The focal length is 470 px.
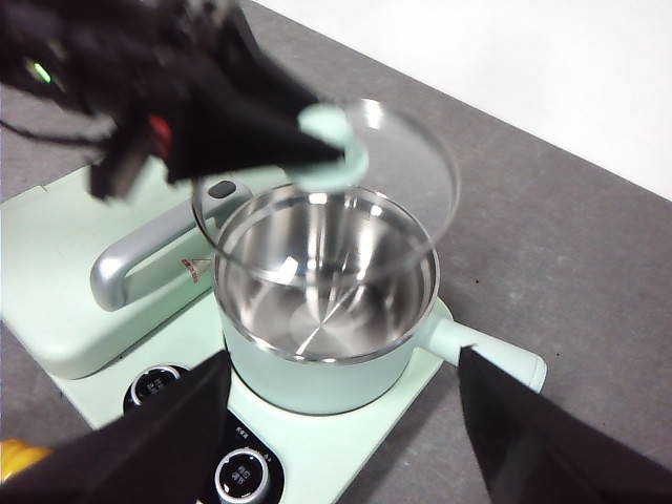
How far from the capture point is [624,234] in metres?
0.574

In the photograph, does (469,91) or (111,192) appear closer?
(111,192)

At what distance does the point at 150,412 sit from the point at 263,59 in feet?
0.712

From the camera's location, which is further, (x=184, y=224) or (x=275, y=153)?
(x=184, y=224)

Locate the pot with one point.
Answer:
[326, 299]

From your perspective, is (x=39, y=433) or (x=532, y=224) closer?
(x=39, y=433)

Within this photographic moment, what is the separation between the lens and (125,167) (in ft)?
0.802

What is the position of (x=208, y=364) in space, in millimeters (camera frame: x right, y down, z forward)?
(-32, 27, 110)

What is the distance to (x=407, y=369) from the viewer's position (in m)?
0.371

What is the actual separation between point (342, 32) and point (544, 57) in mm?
348

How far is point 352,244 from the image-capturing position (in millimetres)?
375

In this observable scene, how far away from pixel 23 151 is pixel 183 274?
359mm

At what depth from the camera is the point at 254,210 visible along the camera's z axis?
0.346m

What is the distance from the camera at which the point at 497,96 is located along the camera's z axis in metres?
0.704

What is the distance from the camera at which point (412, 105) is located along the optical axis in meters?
0.720

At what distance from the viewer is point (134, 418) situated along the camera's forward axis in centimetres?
8.7

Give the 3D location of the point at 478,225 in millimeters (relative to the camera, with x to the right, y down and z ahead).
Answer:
(159, -30, 563)

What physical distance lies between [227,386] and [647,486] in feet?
0.289
